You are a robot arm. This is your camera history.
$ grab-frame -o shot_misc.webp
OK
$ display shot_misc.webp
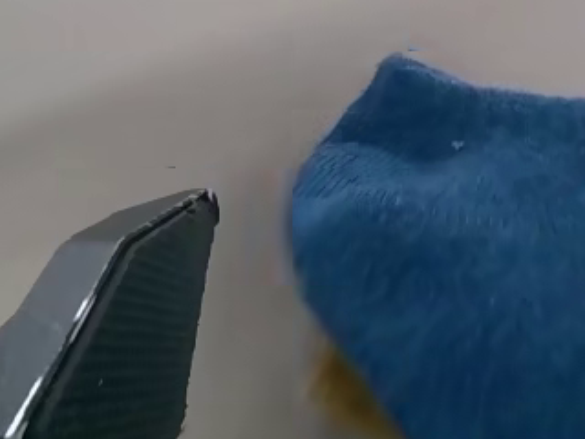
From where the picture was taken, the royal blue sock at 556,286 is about 115 mm away.
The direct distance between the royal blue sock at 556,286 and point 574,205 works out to 16 mm.
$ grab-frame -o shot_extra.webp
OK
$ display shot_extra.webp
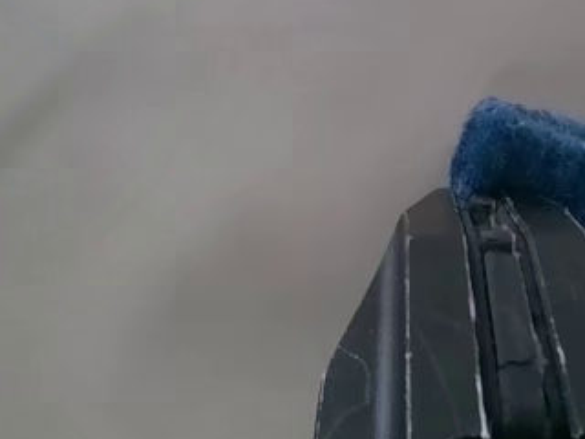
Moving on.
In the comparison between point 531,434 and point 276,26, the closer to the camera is point 531,434.
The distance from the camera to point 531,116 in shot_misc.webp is 130 mm.
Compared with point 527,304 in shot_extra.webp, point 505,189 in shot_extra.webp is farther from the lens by 21 mm.
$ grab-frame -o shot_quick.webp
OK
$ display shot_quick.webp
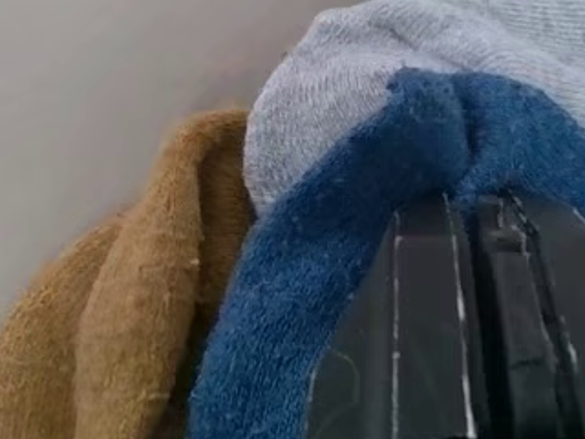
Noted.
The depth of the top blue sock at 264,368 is 88 mm.
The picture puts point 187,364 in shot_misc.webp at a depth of 96 mm.
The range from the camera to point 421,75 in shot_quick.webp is 100 mm.
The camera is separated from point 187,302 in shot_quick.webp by 97 mm.
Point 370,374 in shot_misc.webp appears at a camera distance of 115 mm.
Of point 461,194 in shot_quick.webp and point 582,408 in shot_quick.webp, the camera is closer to point 582,408 in shot_quick.webp.
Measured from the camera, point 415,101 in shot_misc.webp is 135 mm away.
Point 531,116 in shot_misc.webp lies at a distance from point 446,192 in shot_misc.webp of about 25 mm.
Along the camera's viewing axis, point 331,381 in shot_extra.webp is 65 mm out.
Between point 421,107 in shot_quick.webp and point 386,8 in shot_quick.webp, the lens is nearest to point 421,107 in shot_quick.webp.
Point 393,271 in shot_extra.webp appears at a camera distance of 72 mm.
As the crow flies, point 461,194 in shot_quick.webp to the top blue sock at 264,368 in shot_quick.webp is 32 mm.
